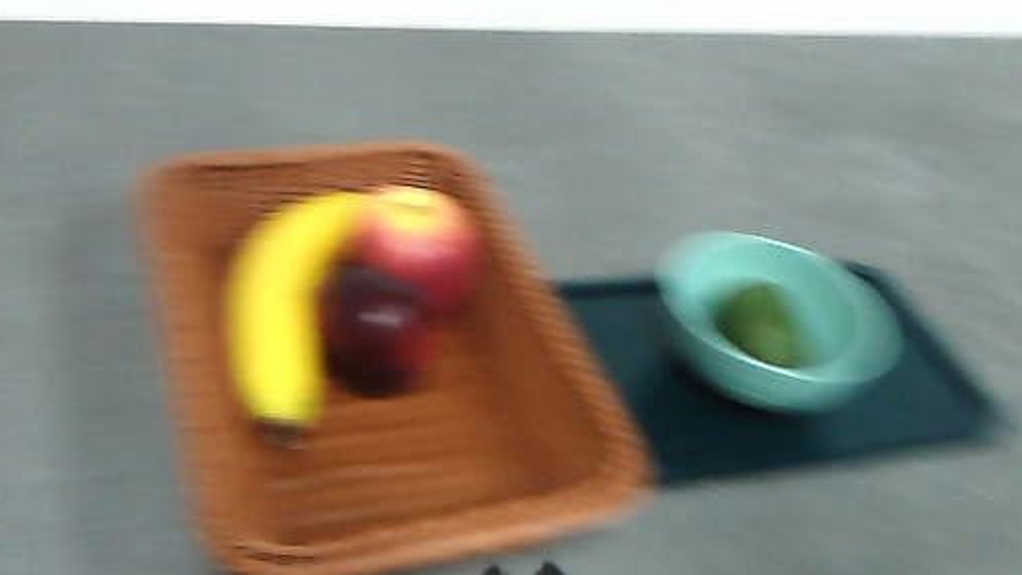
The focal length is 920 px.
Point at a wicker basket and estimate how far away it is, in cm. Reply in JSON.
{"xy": [515, 446], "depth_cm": 48.1}
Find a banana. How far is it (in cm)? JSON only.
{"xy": [290, 250], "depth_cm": 50.4}
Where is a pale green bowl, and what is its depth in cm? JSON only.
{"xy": [846, 324], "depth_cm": 54.4}
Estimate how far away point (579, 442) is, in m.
0.443
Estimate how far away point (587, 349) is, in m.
0.558
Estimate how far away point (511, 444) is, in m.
0.482
